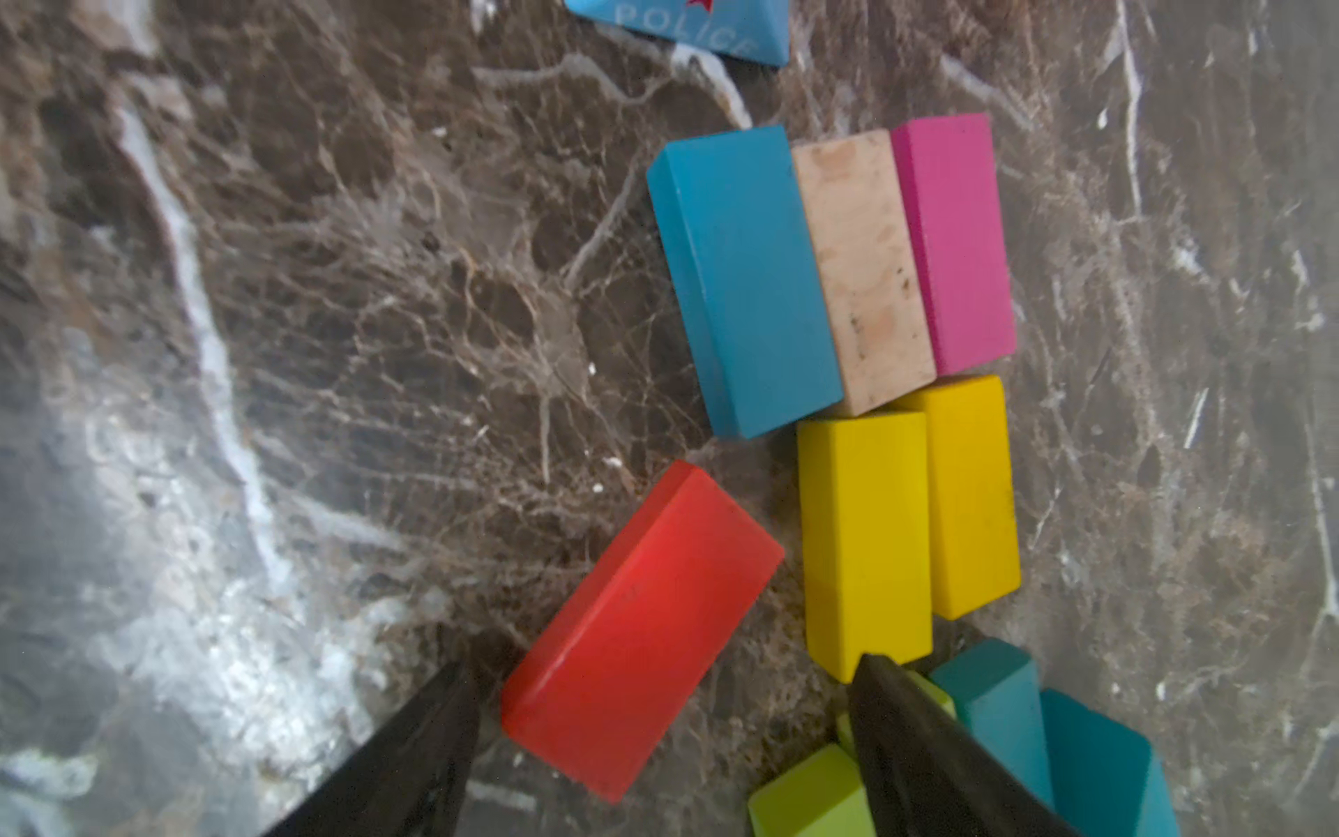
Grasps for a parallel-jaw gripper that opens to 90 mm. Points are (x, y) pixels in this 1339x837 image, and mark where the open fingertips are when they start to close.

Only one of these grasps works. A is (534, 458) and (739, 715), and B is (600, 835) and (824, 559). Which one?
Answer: A

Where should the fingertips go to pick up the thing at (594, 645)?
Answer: [[550, 535], [716, 671]]

